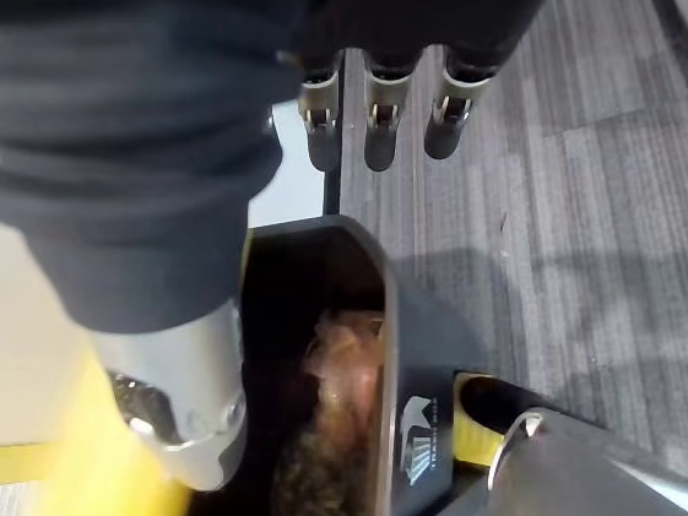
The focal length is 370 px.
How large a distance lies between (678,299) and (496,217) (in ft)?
0.85

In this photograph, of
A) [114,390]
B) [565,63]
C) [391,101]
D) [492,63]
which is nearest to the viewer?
[114,390]

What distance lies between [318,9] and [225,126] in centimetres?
2.2

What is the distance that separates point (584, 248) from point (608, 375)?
0.18 metres

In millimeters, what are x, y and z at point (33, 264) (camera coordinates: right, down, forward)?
(-302, 6, 351)

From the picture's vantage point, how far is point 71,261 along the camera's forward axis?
5.0 cm

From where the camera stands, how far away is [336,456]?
34.1 centimetres

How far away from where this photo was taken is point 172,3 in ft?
0.11

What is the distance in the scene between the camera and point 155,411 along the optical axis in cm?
7.3

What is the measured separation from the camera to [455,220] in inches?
26.69

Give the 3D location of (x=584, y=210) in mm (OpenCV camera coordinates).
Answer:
(359, -72, 566)

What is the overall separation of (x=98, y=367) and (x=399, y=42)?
0.20 m

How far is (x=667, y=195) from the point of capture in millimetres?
516

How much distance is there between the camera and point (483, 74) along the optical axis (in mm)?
123

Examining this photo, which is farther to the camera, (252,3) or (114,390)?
(114,390)

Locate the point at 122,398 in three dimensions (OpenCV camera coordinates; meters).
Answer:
(-0.043, 0.027, 0.070)

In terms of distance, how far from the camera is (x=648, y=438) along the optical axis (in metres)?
0.45

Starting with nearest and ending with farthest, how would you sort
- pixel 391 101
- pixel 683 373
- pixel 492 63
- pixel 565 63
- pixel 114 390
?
pixel 114 390
pixel 492 63
pixel 391 101
pixel 683 373
pixel 565 63

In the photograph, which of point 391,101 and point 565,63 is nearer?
point 391,101

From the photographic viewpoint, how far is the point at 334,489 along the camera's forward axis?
335 mm

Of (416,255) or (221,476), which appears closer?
(221,476)

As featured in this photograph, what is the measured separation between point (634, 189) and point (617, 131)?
0.09m

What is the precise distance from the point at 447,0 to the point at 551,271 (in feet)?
1.95
